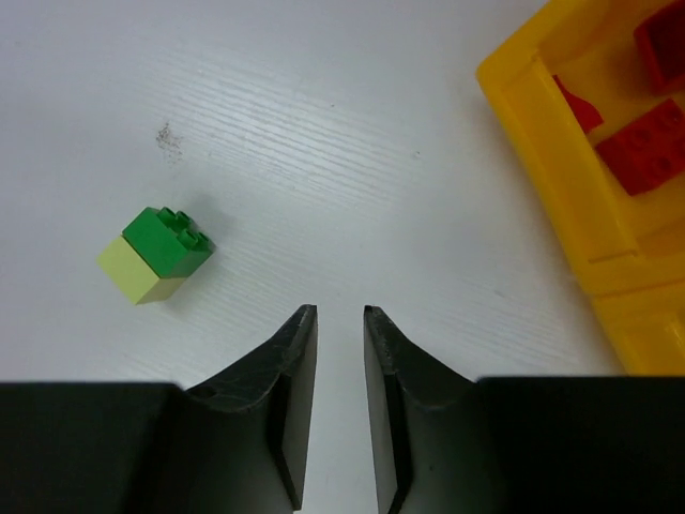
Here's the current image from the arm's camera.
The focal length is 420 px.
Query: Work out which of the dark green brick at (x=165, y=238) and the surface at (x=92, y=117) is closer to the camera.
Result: The dark green brick at (x=165, y=238).
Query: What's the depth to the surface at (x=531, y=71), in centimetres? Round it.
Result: 18 cm.
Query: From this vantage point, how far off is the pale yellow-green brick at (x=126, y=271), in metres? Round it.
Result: 0.21 m.
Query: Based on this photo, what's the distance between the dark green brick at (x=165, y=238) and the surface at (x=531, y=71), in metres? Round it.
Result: 0.18 m.
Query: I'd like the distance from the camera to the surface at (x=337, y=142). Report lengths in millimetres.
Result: 229 mm.
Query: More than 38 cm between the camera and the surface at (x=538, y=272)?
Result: No.
